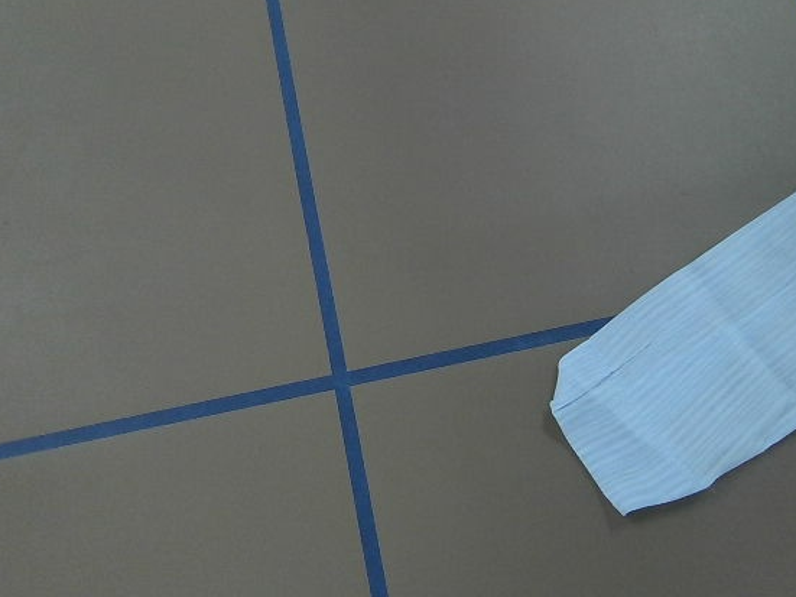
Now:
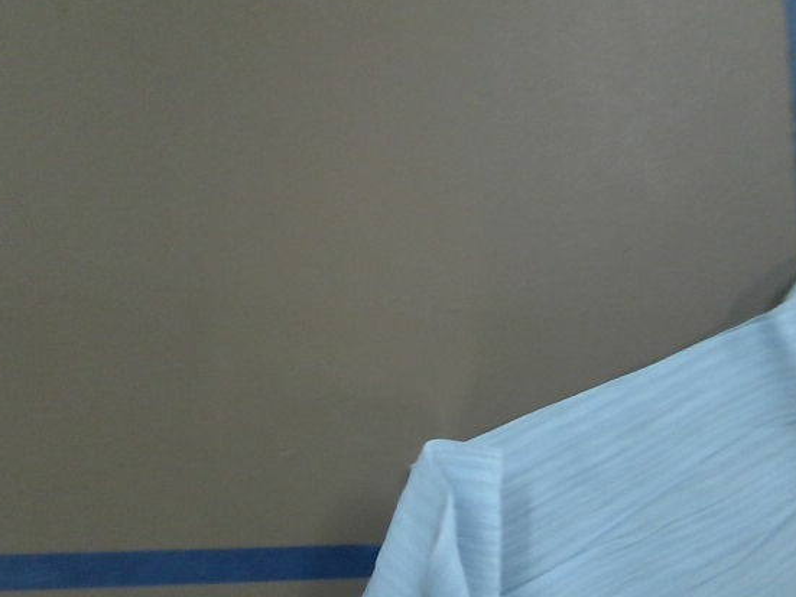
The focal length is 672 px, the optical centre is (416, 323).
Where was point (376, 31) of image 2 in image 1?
[605, 85]
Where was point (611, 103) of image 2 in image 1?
[728, 82]
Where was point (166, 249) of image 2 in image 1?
[551, 201]
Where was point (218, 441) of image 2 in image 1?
[602, 273]
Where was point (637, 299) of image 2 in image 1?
[774, 168]
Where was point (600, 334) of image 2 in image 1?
[761, 188]
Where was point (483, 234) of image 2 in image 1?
[687, 158]
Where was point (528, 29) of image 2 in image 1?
[674, 62]
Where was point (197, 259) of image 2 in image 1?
[565, 202]
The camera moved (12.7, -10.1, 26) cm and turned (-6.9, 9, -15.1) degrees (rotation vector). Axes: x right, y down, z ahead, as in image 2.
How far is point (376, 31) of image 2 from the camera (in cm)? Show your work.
Same point in image 1: (605, 85)
Lens distortion: small
Corrected for the turn = (605, 85) rotated by (6.9, -9, 15.1) degrees = (568, 47)
Shift in x = 568 − 376 = 192 px
Pixels from centre = 568 − 416 = 152 px
Depth = (focal length × move right − pixels from centre × move ahead) ÷ shift = (672 × 12.7 − 152 × 26) ÷ 192 = (8534.4 − 3952) ÷ 192 = 4582.4 ÷ 192 = 23.9 cm
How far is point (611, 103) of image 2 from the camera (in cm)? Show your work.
Same point in image 1: (728, 82)
Lens distortion: small
Corrected for the turn = (728, 82) rotated by (6.9, -9, 15.1) degrees = (679, 82)
Shift in x = 679 − 611 = 68 px
Pixels from centre = 679 − 416 = 263 px
Depth = (focal length × move right − pixels from centre × move ahead) ÷ shift = (672 × 12.7 − 263 × 26) ÷ 68 = (8534.4 − 6838) ÷ 68 = 1696.4 ÷ 68 = 24.9 cm
